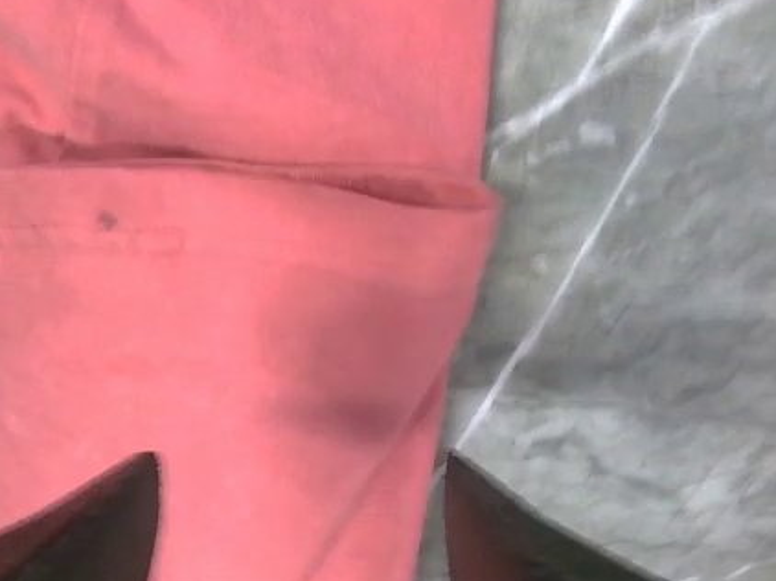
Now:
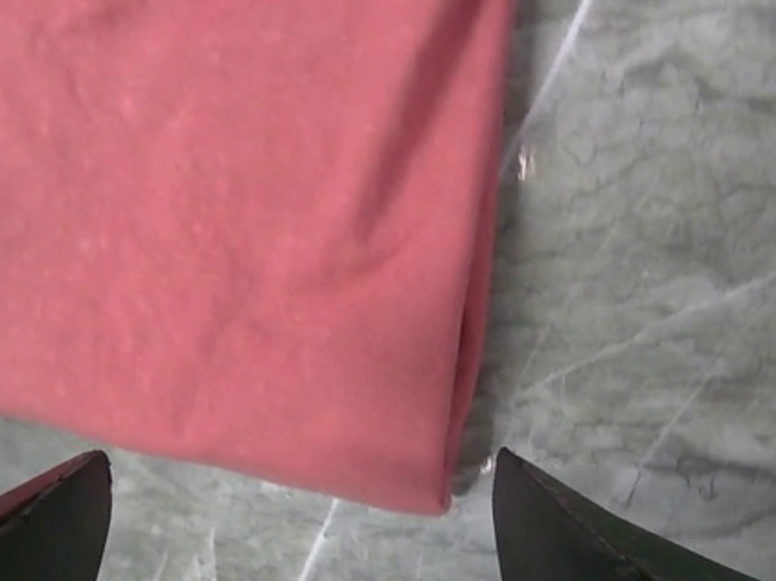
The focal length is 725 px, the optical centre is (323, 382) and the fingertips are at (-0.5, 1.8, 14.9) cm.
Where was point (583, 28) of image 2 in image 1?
[498, 401]
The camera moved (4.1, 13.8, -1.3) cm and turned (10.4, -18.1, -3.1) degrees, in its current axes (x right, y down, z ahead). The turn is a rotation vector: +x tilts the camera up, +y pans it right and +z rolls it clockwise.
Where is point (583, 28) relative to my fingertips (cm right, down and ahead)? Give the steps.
Same point in image 1: (498, 401)
Lens distortion: small
With the camera's turn undone = (498, 401) rotated by (-10.4, 18.1, 3.1) degrees = (774, 567)
Parallax in y = 567 - 28 = 539 px
Pixels from centre = 567 - 382 = 185 px
Depth = (focal length * move down - pixels from centre * move ahead) / parallax = (725 * 13.8 - 185 * (-1.3)) / 539 = (10005 - (-240.5)) / 539 = 10245.5 / 539 = 19.0 cm
Right of the camera = (x - centre x) * depth / focal length = (583 - 323) * 19.0 / 725 = 6.8 cm
Down from the camera = (y - centre y) * depth / focal length = (28 - 382) * 19.0 / 725 = -9.3 cm
From the fingertips = (right, down, depth) - fingertips = (6.8, -9.3, 19.0) - (-0.5, 1.8, 14.9) = (7.3, -11.1, 4.1) cm
Between the fingers? no
